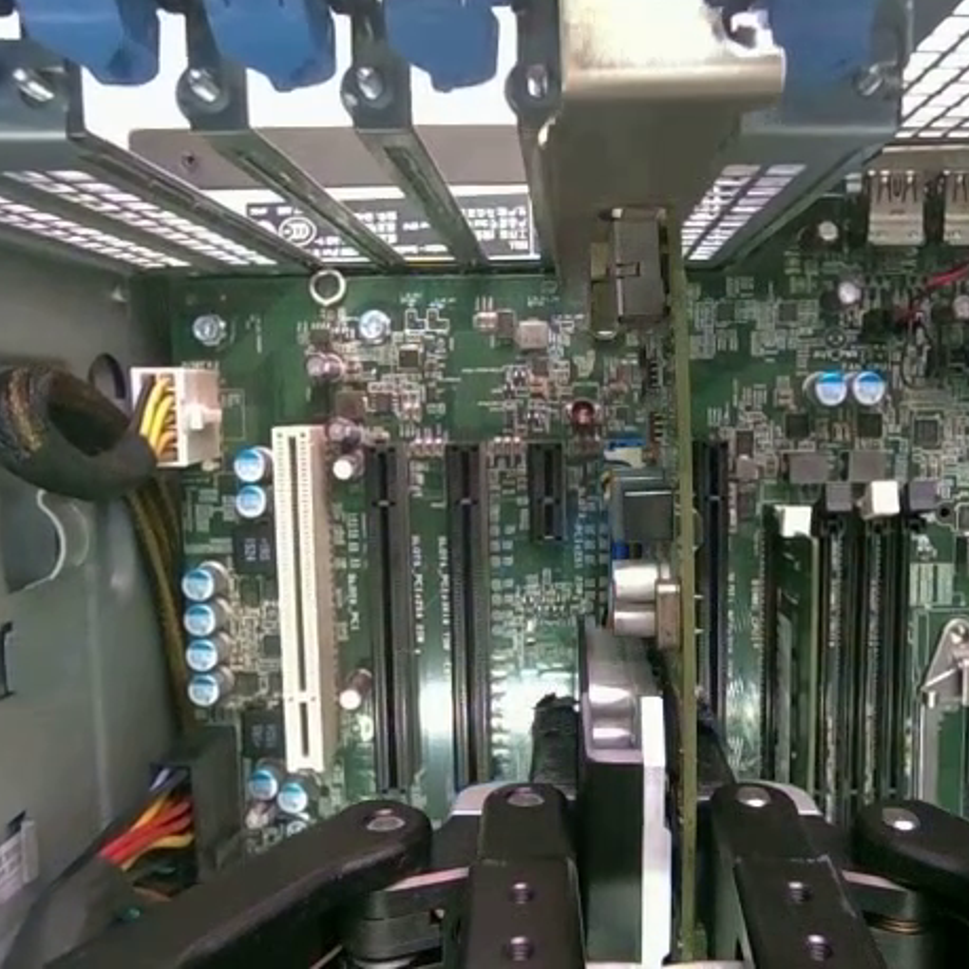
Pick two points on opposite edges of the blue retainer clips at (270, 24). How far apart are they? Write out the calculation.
True size ≈ 1.3 cm
Edge pixels: (210, 24), (332, 24)
Size in the image = 332 − 210 = 122 px
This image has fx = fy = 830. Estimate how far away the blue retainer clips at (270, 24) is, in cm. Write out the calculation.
Distance from the camera = focal length × true size / size in the image = 830 × 1.3 / 122 = 8.8 cm
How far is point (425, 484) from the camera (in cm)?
21.2
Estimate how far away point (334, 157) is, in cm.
11.6
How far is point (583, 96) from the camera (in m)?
0.094
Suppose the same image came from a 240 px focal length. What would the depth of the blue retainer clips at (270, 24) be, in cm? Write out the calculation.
Distance from the camera = focal length × true size / size in the image = 240 × 1.3 / 122 = 2.6 cm
